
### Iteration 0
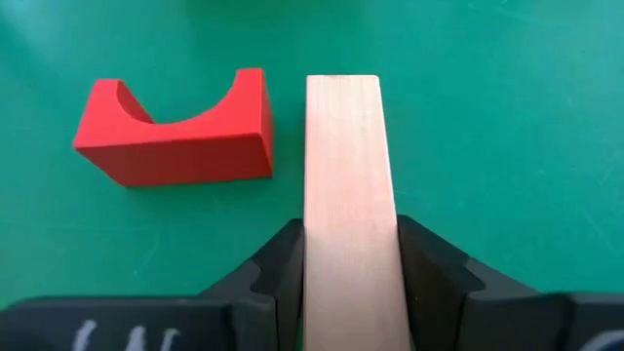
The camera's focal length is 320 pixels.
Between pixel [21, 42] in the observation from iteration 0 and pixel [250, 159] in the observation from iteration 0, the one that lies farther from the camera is pixel [21, 42] in the observation from iteration 0.

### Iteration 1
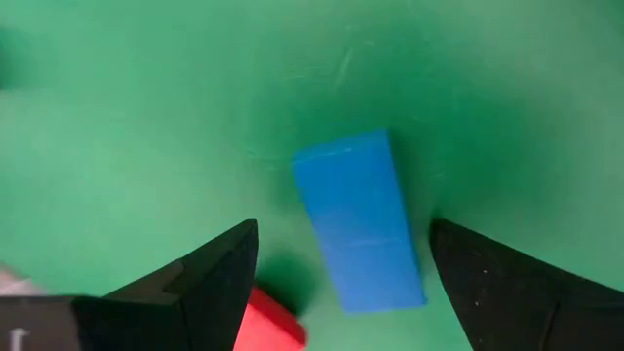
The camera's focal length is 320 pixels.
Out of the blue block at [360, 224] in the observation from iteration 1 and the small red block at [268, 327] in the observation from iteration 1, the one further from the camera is the small red block.
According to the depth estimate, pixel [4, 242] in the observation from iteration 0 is 11.9 centimeters from the camera.
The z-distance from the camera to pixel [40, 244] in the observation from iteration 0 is 11.8 centimeters.
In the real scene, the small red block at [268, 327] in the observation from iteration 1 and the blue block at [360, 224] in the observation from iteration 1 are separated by 6.5 centimeters, point to point.
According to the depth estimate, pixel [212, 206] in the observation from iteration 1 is 13.9 centimeters from the camera.
